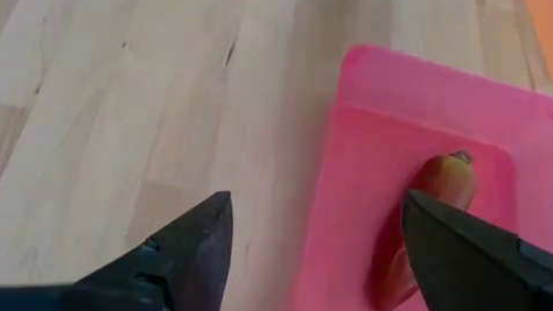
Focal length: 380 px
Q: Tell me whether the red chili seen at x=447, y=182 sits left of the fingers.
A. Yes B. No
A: B.
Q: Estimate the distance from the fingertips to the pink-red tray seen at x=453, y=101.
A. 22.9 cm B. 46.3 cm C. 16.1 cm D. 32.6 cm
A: A.
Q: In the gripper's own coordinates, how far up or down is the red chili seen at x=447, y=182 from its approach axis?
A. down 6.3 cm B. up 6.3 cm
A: A.
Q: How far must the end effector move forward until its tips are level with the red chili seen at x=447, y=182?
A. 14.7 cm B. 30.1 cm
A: A.
